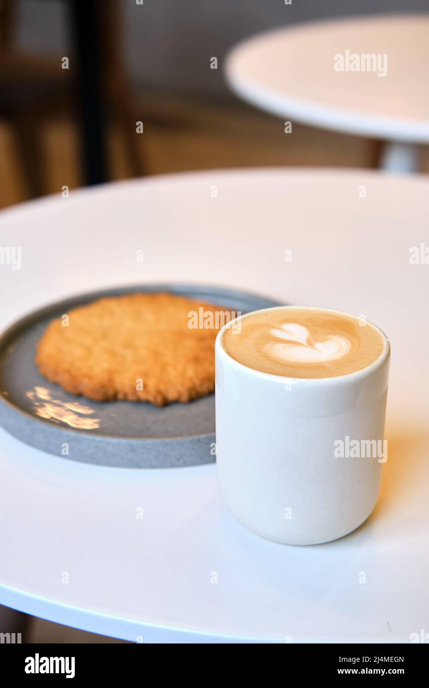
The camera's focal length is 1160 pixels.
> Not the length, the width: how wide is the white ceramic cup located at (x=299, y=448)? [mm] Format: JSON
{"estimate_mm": 80}
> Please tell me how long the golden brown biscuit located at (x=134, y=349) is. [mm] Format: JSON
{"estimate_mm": 101}
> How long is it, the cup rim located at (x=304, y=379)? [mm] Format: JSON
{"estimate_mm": 76}
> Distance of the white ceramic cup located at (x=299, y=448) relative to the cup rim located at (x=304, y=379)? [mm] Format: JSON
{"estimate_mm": 33}
